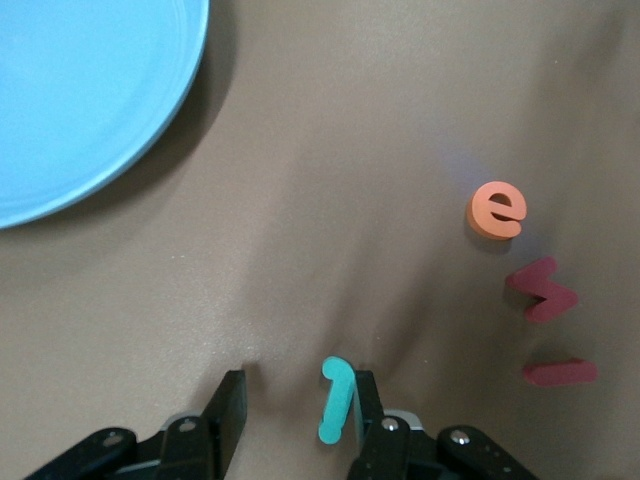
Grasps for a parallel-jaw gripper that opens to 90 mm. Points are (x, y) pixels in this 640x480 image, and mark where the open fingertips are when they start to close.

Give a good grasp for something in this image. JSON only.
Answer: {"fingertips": [[296, 394], [371, 401]]}

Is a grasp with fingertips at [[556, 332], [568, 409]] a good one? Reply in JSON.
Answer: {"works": true}

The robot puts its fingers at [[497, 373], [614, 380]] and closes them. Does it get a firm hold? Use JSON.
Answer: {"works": true}

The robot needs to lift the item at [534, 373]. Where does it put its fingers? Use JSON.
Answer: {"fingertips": [[550, 335], [561, 408]]}

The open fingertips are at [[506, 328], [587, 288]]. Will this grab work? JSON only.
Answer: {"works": true}

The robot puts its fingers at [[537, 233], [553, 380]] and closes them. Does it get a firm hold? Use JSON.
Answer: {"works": false, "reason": "blocked"}

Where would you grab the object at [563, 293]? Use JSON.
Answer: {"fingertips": [[495, 348], [591, 258]]}

